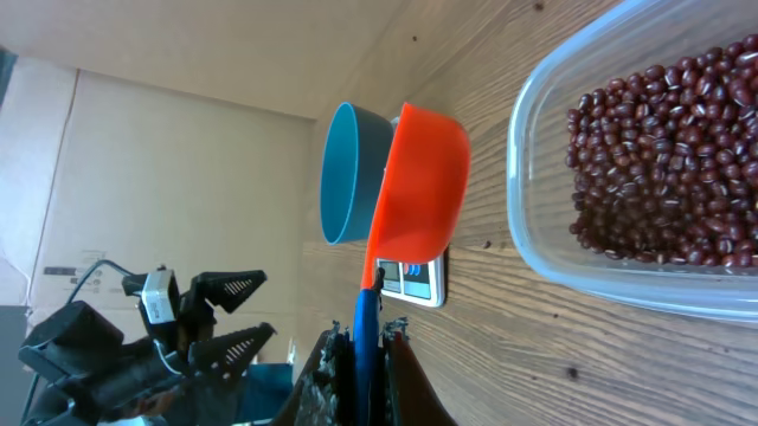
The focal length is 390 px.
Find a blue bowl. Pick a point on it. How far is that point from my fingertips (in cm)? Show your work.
Where the fingertips would meet: pixel (375, 352), depth: about 9.5 cm
Blue bowl: pixel (359, 136), depth: about 38.3 cm
Ahead = object depth - fingertip depth = 38.3 - 9.5 = 28.8 cm
Right of the fingertips: about -1.6 cm
Down from the fingertips: about -10.9 cm
Total distance = sqrt(ahead^2 + right^2 + down^2) = sqrt(28.8^2 + (-1.6)^2 + (-10.9)^2) = 30.8 cm
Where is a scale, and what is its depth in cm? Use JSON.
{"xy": [415, 282], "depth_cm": 42.8}
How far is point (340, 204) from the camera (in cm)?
52.5
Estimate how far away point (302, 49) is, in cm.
78.2
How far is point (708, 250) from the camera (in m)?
0.16
